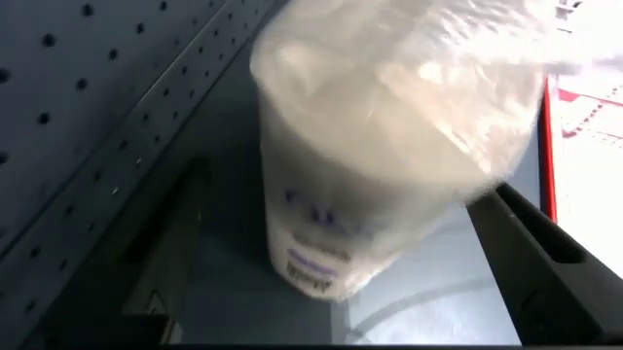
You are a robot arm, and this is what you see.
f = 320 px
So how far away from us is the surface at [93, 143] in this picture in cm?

18.2

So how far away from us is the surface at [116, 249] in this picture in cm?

8.3

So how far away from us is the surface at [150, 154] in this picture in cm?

22.8

